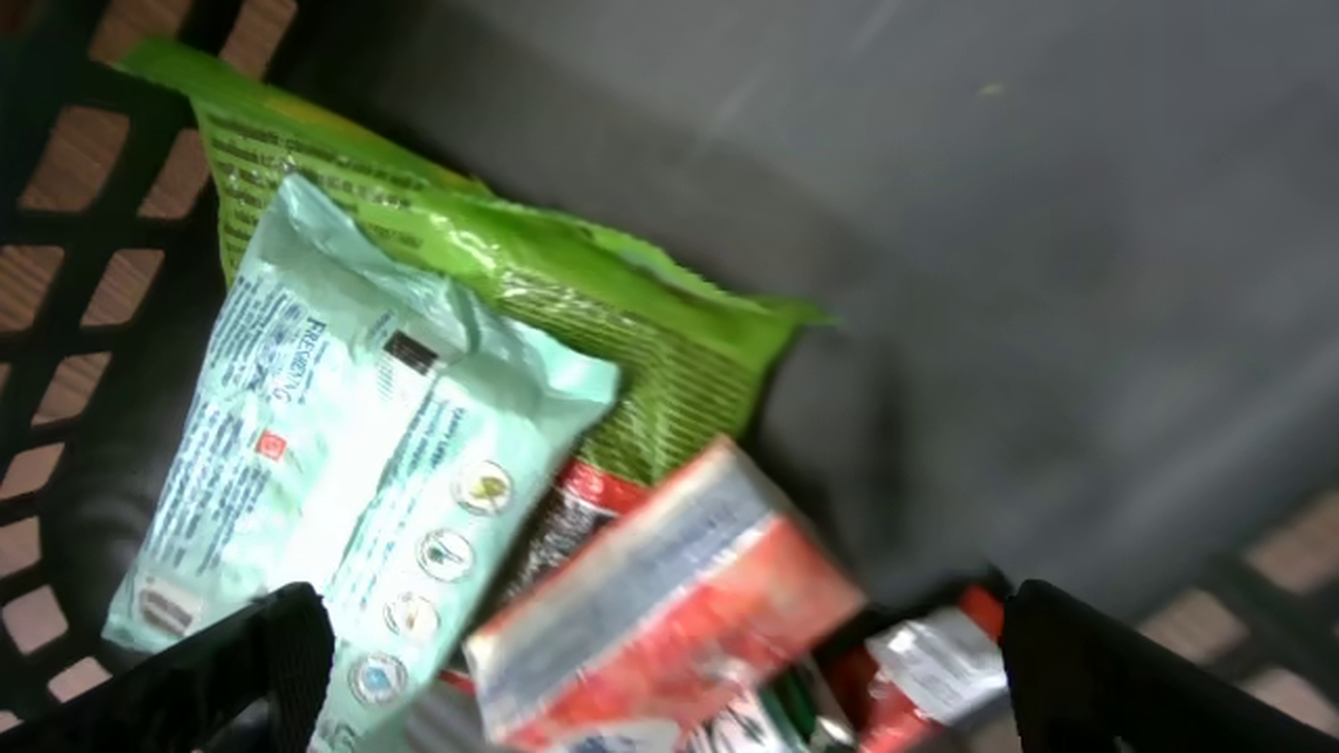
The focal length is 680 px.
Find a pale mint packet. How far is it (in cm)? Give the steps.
Location: (392, 408)
Edges: (193, 401), (489, 579)
Apparent size = sqrt((489 - 193)^2 + (579 - 401)^2) = 345 px
Physical size: about 7.5 cm
Depth = focal length * physical size / apparent size = 680 * 7.5 / 345 = 14.8 cm
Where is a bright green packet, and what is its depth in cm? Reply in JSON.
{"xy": [570, 275], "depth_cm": 13.5}
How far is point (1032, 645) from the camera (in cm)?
8.8
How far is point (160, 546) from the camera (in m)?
0.156
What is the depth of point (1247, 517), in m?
0.144
